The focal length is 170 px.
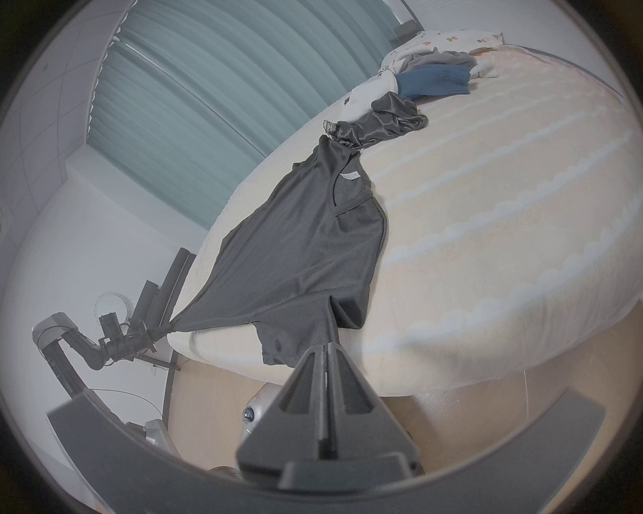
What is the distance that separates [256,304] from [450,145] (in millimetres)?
379

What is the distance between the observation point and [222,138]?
54.99 inches

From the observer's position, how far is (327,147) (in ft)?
1.246

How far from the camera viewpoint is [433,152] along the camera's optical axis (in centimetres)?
20.0

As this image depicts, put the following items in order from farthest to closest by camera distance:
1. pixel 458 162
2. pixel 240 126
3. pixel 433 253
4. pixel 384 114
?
pixel 240 126 > pixel 384 114 > pixel 458 162 > pixel 433 253

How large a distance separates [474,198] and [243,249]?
0.483 metres

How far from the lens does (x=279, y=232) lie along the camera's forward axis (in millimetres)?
359

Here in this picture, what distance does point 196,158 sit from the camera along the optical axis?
152.5 cm

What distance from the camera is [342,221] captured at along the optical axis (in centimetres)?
23.4

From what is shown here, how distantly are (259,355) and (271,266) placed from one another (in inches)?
6.02

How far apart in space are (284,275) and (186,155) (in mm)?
2205

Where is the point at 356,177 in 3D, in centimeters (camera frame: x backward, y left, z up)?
(-27.5, -6.0, 13.4)

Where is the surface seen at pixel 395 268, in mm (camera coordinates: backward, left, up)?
(-163, -72, -12)

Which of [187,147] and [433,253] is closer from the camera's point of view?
[433,253]

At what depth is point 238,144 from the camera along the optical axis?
4.860 feet

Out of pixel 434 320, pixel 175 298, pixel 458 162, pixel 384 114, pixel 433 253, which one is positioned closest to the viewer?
pixel 434 320

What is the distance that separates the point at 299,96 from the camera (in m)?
1.162

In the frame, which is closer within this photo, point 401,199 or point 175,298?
point 401,199

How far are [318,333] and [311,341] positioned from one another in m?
0.013

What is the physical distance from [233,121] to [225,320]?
1.825 m

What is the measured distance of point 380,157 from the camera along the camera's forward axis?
27.1cm

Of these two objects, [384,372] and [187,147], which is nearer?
[384,372]

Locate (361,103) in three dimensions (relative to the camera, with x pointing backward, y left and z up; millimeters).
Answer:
(-307, -91, 345)
